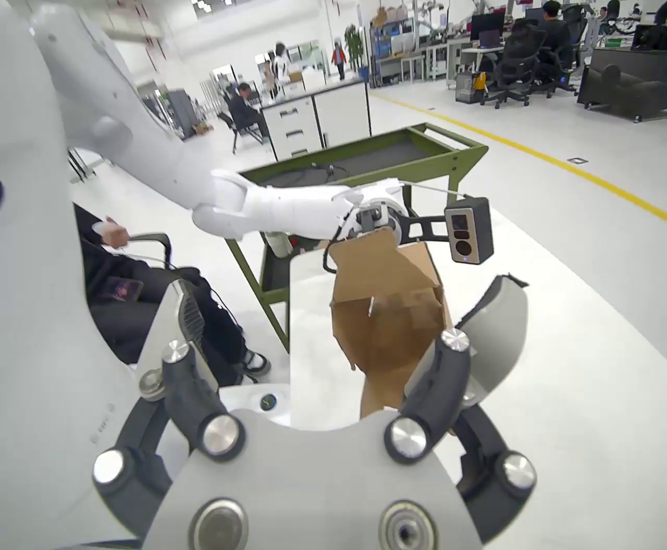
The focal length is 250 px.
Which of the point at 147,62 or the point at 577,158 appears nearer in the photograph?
the point at 577,158

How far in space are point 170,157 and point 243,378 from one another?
940 mm

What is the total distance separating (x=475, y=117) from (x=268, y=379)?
13.673ft

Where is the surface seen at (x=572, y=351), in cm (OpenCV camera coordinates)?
(41.3, 13.2, 36.3)

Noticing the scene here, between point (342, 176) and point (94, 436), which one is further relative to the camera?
point (342, 176)

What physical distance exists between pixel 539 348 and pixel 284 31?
6791mm

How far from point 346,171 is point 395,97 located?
17.645ft

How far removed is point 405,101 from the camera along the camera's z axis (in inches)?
181.63

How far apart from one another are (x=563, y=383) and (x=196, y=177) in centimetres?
65.2

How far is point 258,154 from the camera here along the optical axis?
3.808m

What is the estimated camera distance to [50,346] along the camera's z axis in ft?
0.629

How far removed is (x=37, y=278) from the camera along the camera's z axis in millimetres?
170

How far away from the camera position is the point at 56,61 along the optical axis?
0.211m

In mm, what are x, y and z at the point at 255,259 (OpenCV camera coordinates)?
(-475, -70, 1901)

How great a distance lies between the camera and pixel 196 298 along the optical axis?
34.22 inches

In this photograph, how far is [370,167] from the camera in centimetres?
79.9

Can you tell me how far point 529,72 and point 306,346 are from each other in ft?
16.601

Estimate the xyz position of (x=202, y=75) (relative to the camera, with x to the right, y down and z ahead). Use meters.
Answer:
(-2.369, -4.022, 4.991)

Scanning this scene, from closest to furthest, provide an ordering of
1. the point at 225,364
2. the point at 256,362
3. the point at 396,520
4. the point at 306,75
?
the point at 396,520, the point at 225,364, the point at 256,362, the point at 306,75

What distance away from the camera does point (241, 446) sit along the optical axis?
5.7 cm

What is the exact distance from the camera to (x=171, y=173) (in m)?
0.371

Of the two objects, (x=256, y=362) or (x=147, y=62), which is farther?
(x=147, y=62)

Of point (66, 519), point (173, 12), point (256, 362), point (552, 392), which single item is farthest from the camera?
point (173, 12)
